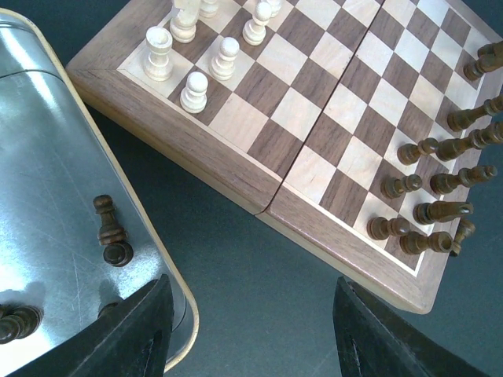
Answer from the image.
the board at [348, 80] alignment move from the gripper's centerline - Right by 7.0 centimetres and up by 4.6 centimetres
lateral move to align with the round-topped dark brown chessman at [414, 243] - Right by 11.0 centimetres
gripper advance to level with the board at [348, 80] - 17.6 centimetres
forward reach from fingertips to the round-topped dark brown chessman at [414, 243] - 10.5 centimetres
